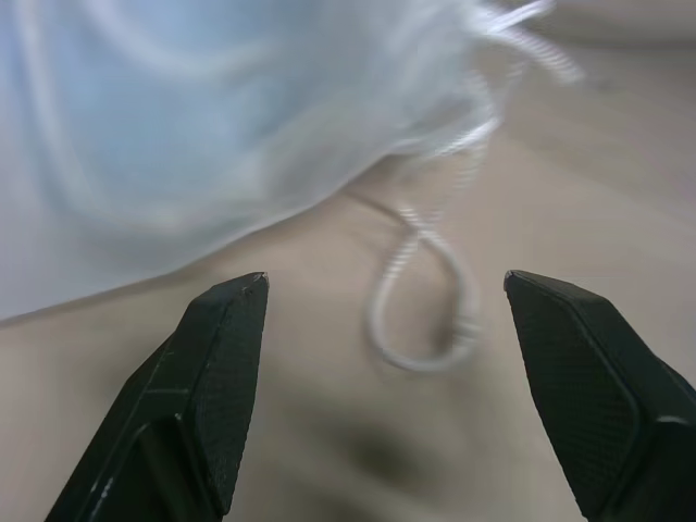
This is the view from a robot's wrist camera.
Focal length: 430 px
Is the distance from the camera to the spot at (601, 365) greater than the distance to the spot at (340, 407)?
No

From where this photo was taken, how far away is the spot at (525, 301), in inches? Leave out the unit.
3.6

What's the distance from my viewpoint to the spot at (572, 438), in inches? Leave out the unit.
2.8

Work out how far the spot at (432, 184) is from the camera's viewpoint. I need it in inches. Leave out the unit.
5.9

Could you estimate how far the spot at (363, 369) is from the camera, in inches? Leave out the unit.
4.4

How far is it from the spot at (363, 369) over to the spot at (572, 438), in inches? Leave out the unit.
2.1

